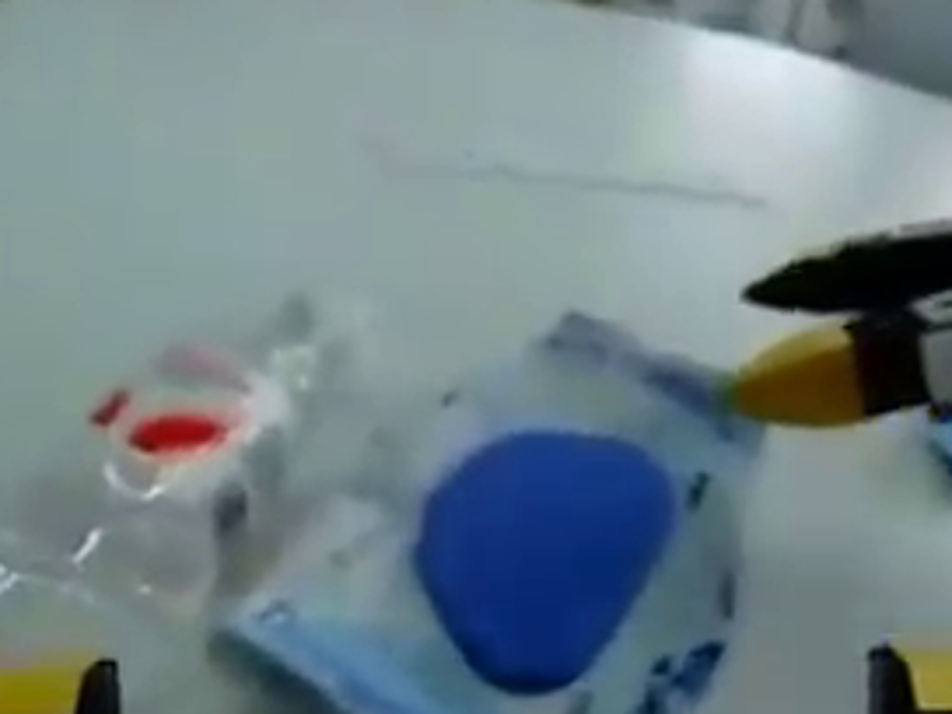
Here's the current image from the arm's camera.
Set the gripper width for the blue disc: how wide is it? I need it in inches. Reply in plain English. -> The blue disc: about 3.0 inches.
